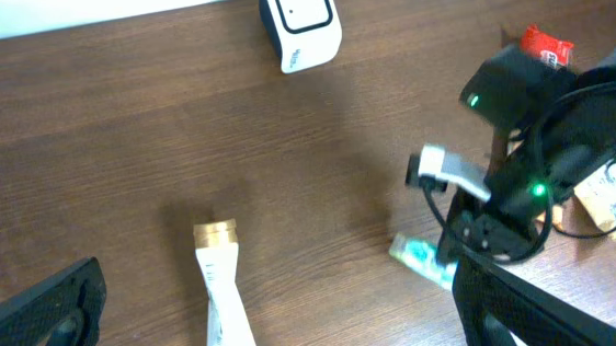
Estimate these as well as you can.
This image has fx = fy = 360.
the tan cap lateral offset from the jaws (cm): left by 7
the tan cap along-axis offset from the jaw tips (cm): 24
